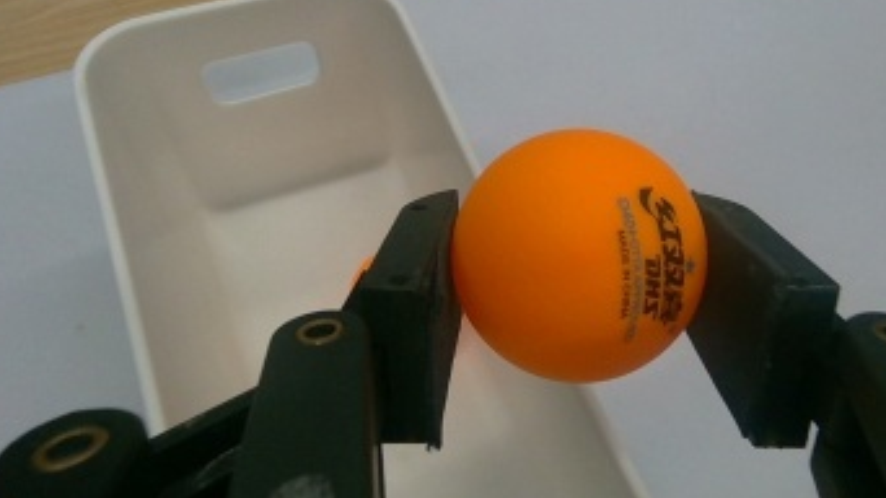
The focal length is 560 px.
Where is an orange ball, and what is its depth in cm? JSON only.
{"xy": [579, 239], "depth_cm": 8.3}
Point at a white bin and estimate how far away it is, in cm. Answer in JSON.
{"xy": [268, 118], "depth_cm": 22.1}
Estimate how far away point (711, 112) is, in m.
0.31
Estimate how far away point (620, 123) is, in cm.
30.1
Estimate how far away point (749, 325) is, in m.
0.08
